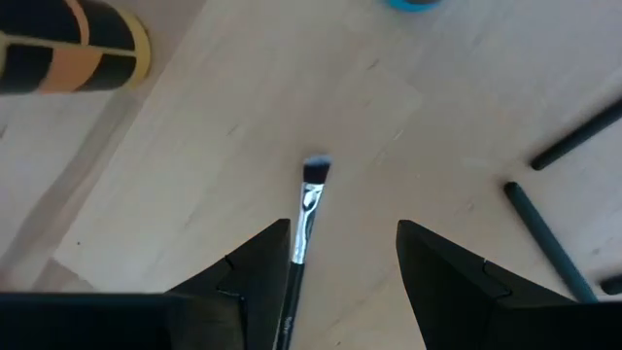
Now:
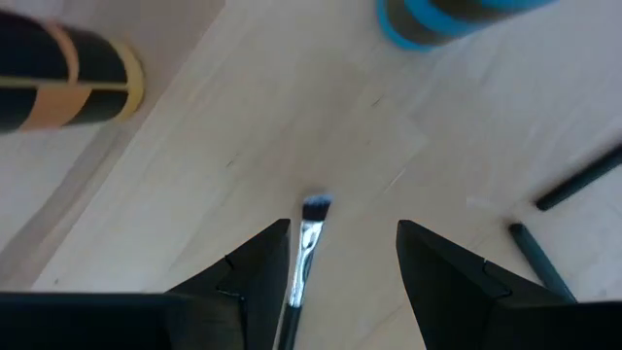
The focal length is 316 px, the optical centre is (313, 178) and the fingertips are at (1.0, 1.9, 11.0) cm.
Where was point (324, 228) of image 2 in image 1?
[325, 190]
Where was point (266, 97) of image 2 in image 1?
[266, 64]
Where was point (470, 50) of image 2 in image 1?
[467, 8]
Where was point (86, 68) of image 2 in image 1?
[96, 33]
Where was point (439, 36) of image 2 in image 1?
out of view
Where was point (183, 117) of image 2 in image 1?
[188, 84]
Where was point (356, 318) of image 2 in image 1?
[357, 275]
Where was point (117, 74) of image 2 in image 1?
[125, 41]
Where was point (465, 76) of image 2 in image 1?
[461, 35]
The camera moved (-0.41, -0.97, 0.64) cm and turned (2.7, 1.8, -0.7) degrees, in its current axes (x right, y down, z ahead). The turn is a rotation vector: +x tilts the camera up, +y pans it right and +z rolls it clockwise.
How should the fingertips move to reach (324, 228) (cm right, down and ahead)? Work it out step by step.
In image 1: (325, 190)
Lens distortion: small
Corrected for the turn = (325, 190) rotated by (-2.7, -1.8, 0.7) degrees = (315, 205)
Parallax in y = 205 - 228 = -23 px
Pixels from centre = 205 - 178 = 27 px
Depth = (focal length × move down - pixels from centre × move ahead) / parallax = (316 × (-0.97) - 27 × 0.64) / (-23) = (-306.52 - 17.28) / (-23) = -323.8 / (-23) = 14.1 cm
Right of the camera = (x - centre x) × depth / focal length = (324 - 313) × 14.1 / 316 = 0.5 cm
Down from the camera = (y - centre y) × depth / focal length = (228 - 178) × 14.1 / 316 = 2.2 cm
From the fingertips = (right, down, depth) - fingertips = (0.5, 2.2, 14.1) - (1.0, 1.9, 11.0) = (-0.5, 0.3, 3.1) cm
Between the fingers? no
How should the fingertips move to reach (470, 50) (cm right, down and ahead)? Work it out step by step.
In image 1: (467, 8)
Lens distortion: small
Corrected for the turn = (467, 8) rotated by (-2.7, -1.8, 0.7) degrees = (453, 31)
Parallax in y = 31 - 50 = -19 px
Pixels from centre = 31 - 178 = -147 px
Depth = (focal length × move down - pixels from centre × move ahead) / parallax = (316 × (-0.97) - (-147) × 0.64) / (-19) = (-306.52 - (-94.08)) / (-19) = -212.44 / (-19) = 11.2 cm
Right of the camera = (x - centre x) × depth / focal length = (470 - 313) × 11.2 / 316 = 5.6 cm
Down from the camera = (y - centre y) × depth / focal length = (50 - 178) × 11.2 / 316 = -4.5 cm
From the fingertips = (right, down, depth) - fingertips = (5.6, -4.5, 11.2) - (1.0, 1.9, 11.0) = (4.6, -6.4, 0.2) cm
Between the fingers? no
